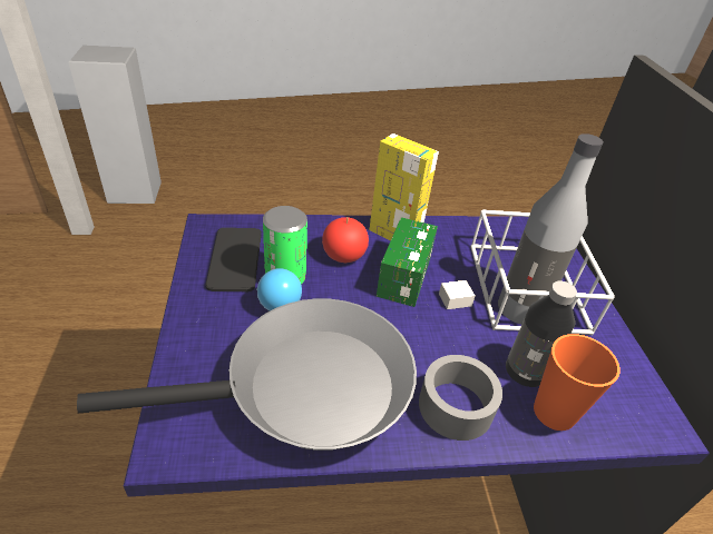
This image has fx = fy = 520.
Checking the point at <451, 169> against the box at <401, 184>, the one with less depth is the box at <401, 184>.
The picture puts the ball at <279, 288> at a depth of 0.76 metres.
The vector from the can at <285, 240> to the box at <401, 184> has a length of 0.23 metres.
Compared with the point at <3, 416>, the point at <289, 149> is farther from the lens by 1.17 metres.
